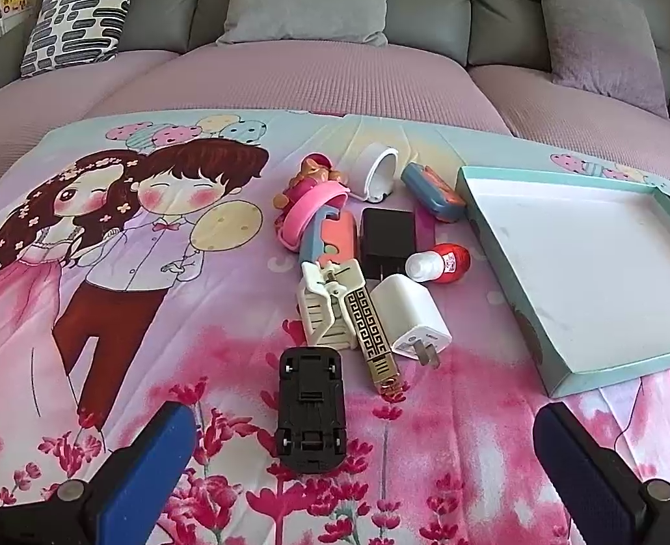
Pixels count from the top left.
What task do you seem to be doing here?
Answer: I seem to be picking up small items from a pile, probably to put them in the open box.
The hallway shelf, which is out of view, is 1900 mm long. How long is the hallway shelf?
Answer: 1900 mm
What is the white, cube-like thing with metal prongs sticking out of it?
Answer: A plug-in charger
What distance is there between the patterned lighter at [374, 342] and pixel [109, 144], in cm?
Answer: 42.5
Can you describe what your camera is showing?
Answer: A gripper is open over a pile of small items on a pink cloth printed with a cartoon couple, with an open box on the right and a sofa behind.
